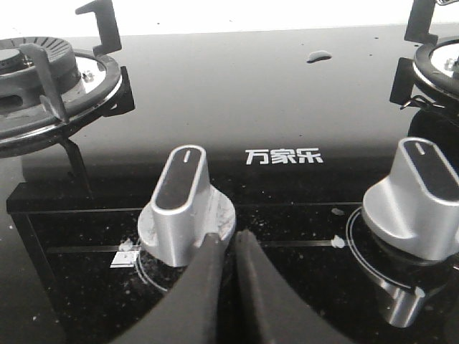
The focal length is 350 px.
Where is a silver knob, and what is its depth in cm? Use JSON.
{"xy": [187, 209], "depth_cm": 13.3}
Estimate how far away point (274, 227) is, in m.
0.174
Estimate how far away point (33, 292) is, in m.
0.152
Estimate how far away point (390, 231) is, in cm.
14.4
